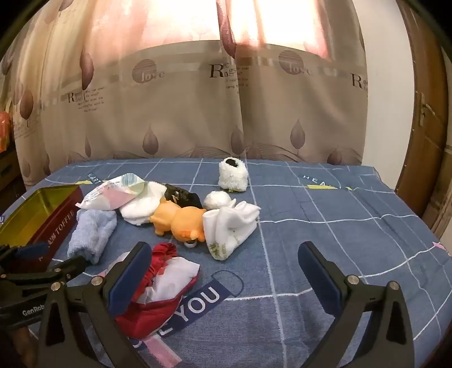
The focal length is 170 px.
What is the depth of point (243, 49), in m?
0.332
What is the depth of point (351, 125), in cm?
42.8
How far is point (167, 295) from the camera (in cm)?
13.0
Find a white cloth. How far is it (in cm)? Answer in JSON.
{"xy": [228, 226], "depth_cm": 18.6}
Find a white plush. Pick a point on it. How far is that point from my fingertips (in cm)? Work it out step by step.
Where the fingertips would meet: at (226, 240), depth ≈ 12.9 cm
White plush: at (233, 179), depth ≈ 33.2 cm
Forward = object depth − fingertip depth = 33.2 − 12.9 = 20.3 cm
Right of the fingertips ≈ 1.4 cm
Down from the fingertips ≈ -6.1 cm
Straight-line distance = √(forward² + right² + down²) = √(20.3² + 1.4² + (-6.1)²) = 21.2 cm
